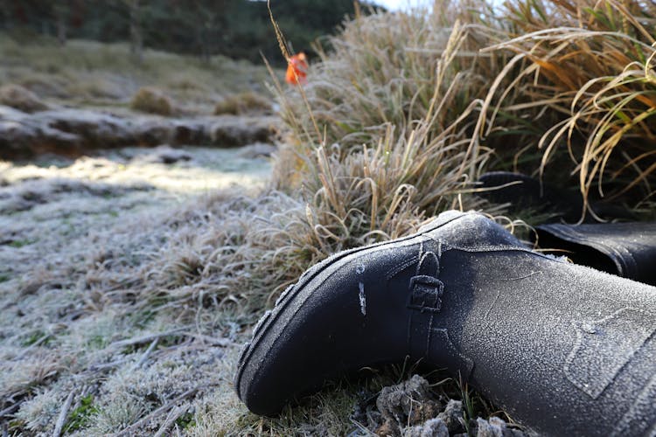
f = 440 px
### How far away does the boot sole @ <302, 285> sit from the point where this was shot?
The z-distance from the camera to the boot sole @ <302, 285> is 424 mm.

